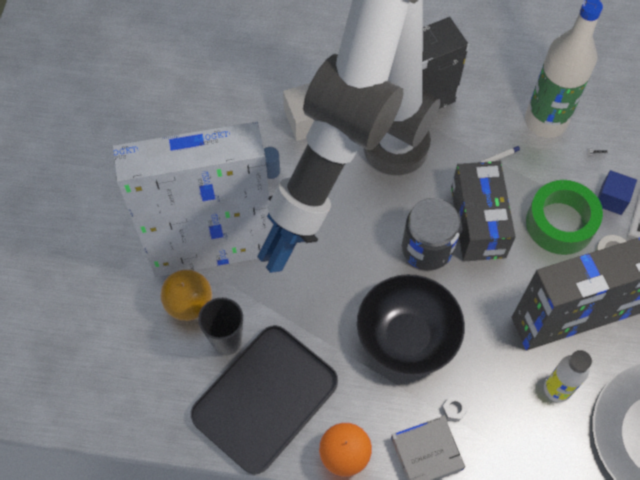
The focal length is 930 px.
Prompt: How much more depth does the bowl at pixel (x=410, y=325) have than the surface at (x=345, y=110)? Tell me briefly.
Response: Looks like 34 centimetres.

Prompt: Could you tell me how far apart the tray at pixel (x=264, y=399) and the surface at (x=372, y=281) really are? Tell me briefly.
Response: It's about 26 centimetres.

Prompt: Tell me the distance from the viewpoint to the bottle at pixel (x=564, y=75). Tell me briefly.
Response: It's roughly 145 centimetres from the lens.

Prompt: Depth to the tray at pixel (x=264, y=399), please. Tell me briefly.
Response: I'd estimate 140 centimetres.

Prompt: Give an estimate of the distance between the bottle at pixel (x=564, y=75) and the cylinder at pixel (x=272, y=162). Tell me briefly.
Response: roughly 48 centimetres

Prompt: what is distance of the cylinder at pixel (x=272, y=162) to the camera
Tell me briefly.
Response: It's 152 centimetres away.

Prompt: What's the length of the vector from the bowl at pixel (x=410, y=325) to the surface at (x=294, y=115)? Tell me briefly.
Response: roughly 40 centimetres

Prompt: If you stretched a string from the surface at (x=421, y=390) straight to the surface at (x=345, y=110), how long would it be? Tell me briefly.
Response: I'd say 50 centimetres.

